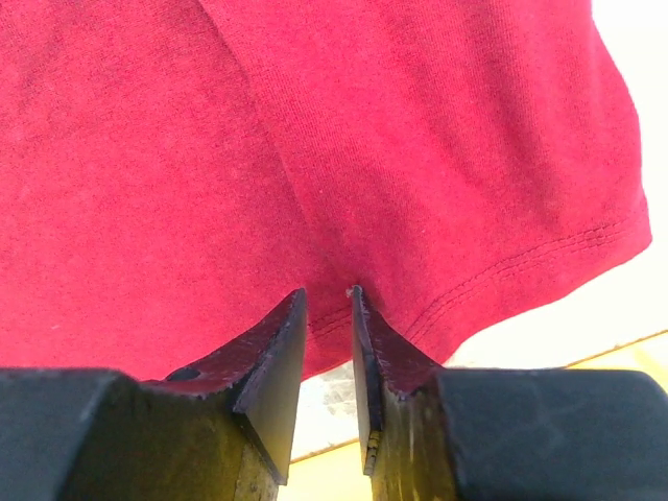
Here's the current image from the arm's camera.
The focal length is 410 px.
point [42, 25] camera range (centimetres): 11
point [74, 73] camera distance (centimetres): 11
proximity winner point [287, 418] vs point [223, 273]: point [287, 418]
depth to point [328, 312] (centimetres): 16
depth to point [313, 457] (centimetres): 20
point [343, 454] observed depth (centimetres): 20
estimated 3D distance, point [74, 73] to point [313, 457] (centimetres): 19
